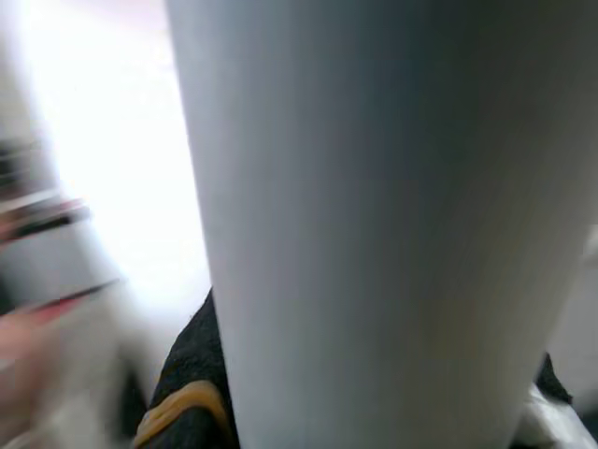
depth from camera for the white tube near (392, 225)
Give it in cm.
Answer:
around 4.8 centimeters
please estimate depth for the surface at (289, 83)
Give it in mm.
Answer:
around 44 millimeters
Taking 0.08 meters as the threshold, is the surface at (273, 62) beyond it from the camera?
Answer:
nope
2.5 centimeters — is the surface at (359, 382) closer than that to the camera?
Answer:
nope
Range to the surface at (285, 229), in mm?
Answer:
around 51 millimeters
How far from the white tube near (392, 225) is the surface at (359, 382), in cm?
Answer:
around 2.7 centimeters
